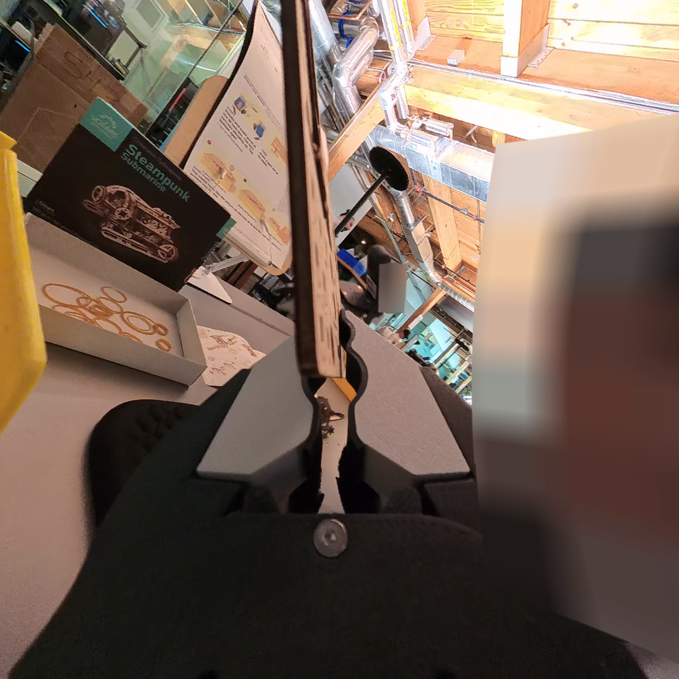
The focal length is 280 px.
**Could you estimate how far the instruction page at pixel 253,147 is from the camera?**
0.560 m

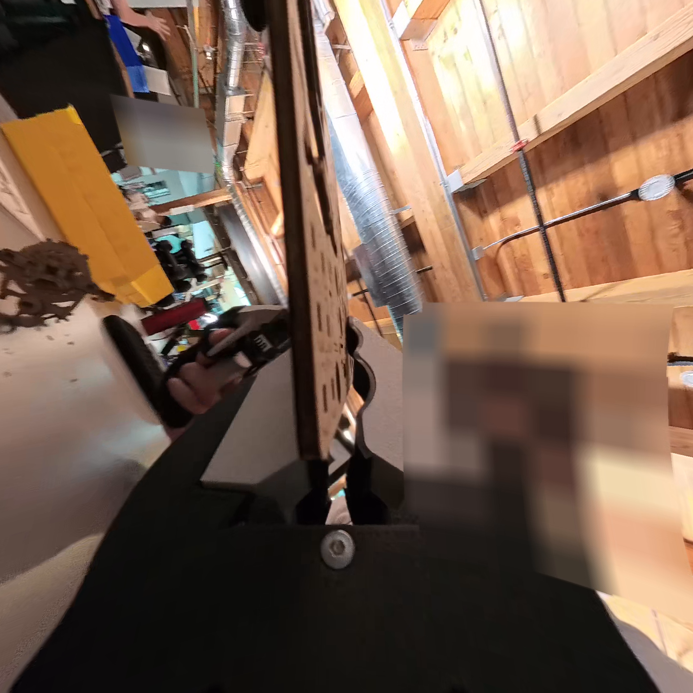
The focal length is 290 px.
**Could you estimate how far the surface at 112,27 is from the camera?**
1.722 m

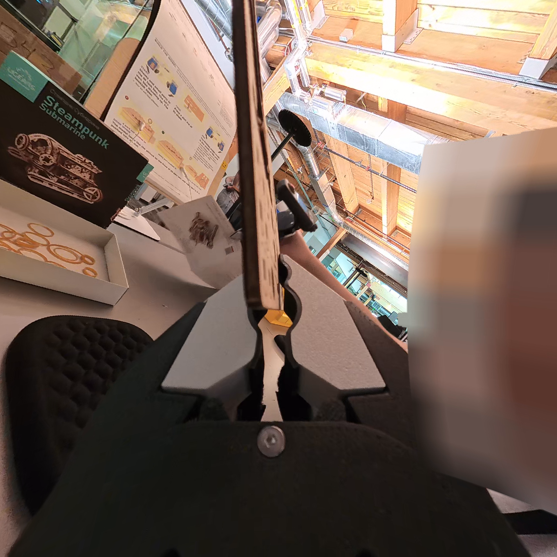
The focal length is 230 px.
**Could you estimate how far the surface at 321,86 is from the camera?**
3.048 m

